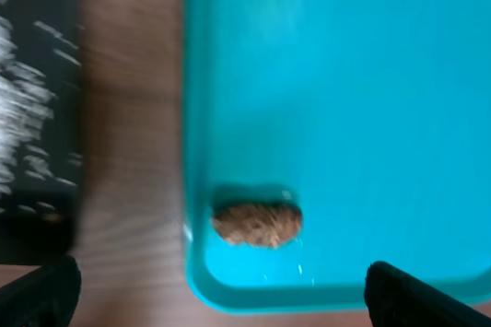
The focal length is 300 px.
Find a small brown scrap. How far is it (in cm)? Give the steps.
Position in the image: (263, 225)
Edges: (214, 225), (301, 225)
Apparent span = 301 − 214 = 87 px
Actual span ≈ 6.1 cm
Distance from the camera = focal length × actual span ÷ apparent span = 300 × 6.1 ÷ 87 = 21.0 cm
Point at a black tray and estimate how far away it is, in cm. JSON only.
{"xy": [21, 236], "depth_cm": 20.0}
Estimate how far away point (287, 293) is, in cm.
25.5
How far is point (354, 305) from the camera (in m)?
0.258
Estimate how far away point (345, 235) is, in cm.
24.3
